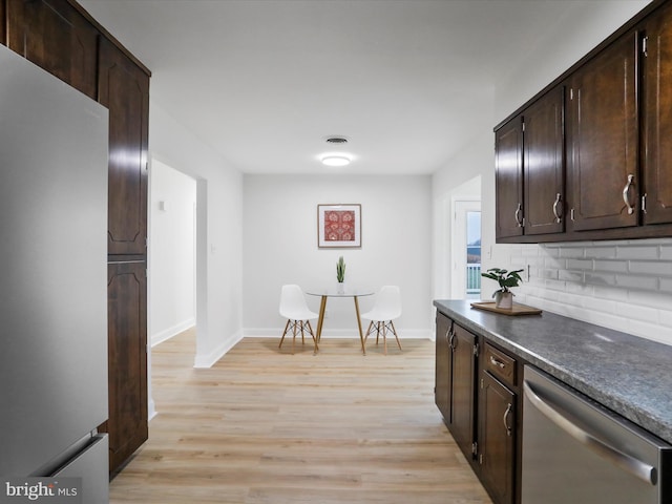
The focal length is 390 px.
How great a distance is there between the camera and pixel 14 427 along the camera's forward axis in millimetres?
840

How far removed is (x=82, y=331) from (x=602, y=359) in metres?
1.61

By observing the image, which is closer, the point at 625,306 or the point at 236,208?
the point at 625,306

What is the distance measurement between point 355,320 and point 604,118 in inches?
178

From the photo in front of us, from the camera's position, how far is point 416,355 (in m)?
4.71

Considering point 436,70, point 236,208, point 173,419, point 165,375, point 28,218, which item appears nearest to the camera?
point 28,218

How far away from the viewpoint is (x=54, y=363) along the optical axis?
0.95 meters

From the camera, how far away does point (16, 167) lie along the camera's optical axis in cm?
83

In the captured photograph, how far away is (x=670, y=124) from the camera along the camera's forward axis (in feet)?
3.92

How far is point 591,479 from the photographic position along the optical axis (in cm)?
109

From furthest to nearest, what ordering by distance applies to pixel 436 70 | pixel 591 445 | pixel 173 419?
1. pixel 173 419
2. pixel 436 70
3. pixel 591 445

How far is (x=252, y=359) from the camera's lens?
14.8ft

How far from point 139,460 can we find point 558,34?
3.29m

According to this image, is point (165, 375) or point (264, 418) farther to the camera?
point (165, 375)

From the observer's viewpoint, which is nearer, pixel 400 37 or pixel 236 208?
pixel 400 37

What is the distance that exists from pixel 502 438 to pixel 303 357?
317 cm

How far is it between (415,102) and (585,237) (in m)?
1.70

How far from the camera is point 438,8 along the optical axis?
1812mm

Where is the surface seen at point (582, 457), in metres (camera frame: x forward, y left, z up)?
(1.14, -0.71, -0.59)

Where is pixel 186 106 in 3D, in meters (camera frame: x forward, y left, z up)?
(3.04, 1.16, 1.13)

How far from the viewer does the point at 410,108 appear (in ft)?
9.96

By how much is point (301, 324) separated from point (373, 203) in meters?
2.02

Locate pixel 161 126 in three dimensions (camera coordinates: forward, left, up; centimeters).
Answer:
(306, 136, 98)
